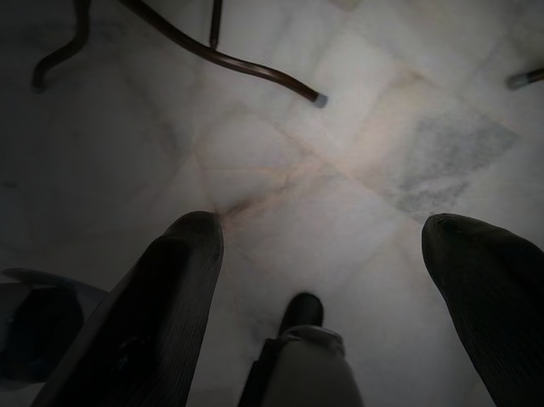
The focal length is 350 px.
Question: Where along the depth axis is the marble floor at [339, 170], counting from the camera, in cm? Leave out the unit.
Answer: 66.9

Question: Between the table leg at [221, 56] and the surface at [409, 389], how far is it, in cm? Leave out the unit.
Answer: 66.2

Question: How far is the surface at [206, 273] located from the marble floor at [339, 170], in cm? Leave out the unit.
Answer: 60.8

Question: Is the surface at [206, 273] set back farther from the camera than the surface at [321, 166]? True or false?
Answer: false

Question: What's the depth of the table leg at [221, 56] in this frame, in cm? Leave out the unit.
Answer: 58.8

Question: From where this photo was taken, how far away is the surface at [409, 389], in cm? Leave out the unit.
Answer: 59.9

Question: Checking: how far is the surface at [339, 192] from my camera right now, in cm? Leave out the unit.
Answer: 66.2

